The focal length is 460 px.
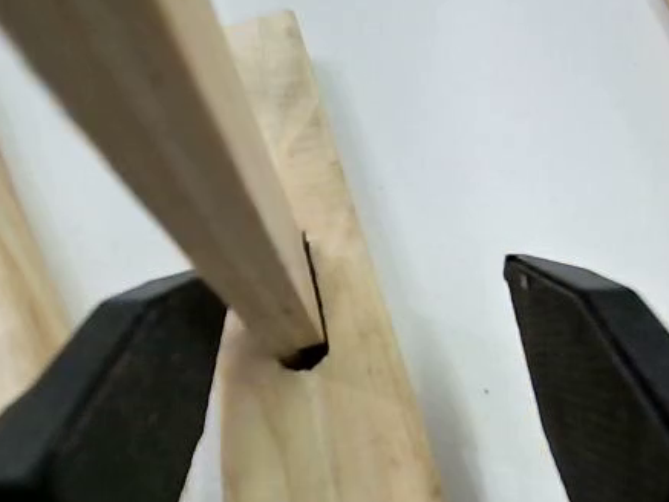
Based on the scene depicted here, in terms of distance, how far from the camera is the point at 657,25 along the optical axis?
0.199m

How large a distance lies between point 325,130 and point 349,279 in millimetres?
52

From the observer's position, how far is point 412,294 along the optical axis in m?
0.130

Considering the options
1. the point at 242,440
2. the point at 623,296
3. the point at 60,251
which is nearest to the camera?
the point at 623,296

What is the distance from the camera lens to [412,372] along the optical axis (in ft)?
0.381

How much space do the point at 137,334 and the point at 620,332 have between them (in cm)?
6.5

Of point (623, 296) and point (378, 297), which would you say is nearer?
point (623, 296)

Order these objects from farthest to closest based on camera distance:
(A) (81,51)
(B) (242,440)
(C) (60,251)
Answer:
(C) (60,251) > (B) (242,440) > (A) (81,51)

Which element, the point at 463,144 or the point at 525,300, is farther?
the point at 463,144

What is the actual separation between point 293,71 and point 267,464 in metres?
0.120

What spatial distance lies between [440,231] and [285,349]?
68 millimetres

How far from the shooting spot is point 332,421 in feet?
0.307

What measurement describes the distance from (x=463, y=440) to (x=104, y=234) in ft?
0.389

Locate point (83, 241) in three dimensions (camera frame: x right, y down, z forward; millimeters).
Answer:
(-77, -3, 144)

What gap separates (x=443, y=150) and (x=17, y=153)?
0.149 meters

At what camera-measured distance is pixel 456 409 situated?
4.39 inches

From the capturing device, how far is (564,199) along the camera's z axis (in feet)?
0.485

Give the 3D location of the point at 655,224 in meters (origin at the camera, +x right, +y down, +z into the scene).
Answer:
(0.099, -0.008, 0.141)

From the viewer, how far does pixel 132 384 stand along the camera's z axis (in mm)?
62

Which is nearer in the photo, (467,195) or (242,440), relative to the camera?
(242,440)

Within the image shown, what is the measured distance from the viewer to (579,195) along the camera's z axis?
149 millimetres

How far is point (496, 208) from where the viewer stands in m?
0.146

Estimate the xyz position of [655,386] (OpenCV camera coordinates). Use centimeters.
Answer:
(3.8, 1.6, 5.4)
